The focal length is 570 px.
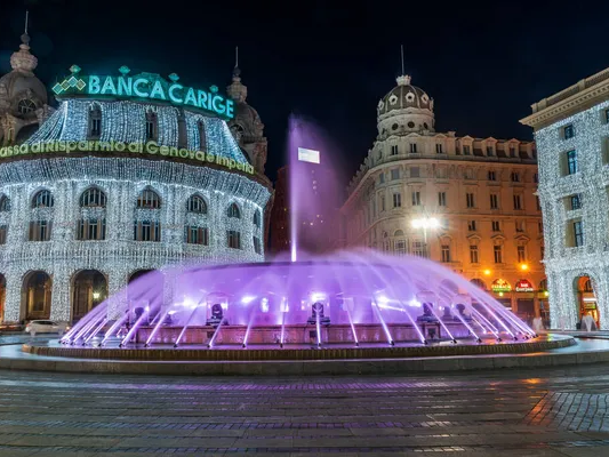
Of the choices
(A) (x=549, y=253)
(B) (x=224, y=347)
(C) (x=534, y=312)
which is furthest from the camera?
(C) (x=534, y=312)

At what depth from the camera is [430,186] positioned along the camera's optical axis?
69370mm

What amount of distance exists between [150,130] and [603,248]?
40634mm

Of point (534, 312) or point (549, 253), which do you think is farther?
point (534, 312)

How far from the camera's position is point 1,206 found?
5368 centimetres

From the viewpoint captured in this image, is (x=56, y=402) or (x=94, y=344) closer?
(x=56, y=402)

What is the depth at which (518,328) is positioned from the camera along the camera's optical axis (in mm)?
23697

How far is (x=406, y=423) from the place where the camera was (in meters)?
8.52

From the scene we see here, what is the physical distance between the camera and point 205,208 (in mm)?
56505

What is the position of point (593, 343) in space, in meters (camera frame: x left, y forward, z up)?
(-10.87, 21.94, -4.32)

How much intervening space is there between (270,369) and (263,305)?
9.63 metres

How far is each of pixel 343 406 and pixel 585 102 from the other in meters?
41.3

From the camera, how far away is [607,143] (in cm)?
4176

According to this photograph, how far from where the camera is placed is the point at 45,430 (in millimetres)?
8129

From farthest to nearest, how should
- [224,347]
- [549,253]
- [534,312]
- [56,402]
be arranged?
[534,312] → [549,253] → [224,347] → [56,402]

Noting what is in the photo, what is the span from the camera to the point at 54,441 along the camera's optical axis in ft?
24.5

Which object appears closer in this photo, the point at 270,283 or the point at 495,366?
the point at 495,366

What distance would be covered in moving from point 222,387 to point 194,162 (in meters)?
43.9

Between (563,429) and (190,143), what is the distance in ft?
171

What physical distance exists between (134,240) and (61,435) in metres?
45.6

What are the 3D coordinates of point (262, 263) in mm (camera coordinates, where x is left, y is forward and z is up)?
(1723, 23337, -1417)

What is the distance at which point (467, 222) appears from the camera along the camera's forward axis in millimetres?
68484

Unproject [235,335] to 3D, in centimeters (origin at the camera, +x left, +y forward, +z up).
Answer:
(229, 1915, -357)
